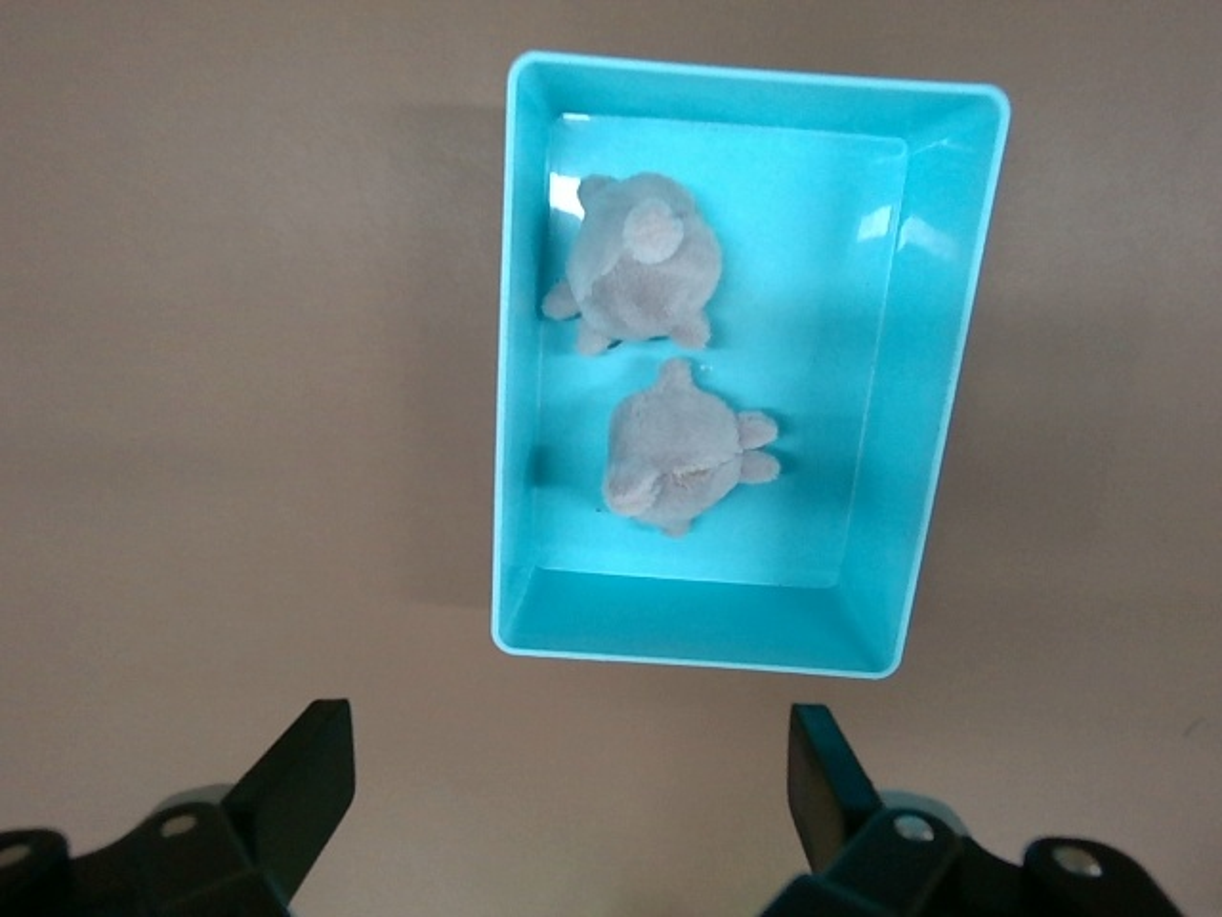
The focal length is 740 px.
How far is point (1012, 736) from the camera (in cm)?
56.7
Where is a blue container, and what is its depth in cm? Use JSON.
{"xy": [842, 190], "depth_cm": 45.8}
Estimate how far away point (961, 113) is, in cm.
37.6
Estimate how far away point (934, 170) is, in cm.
41.8
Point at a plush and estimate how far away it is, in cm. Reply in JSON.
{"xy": [642, 272], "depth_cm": 39.7}
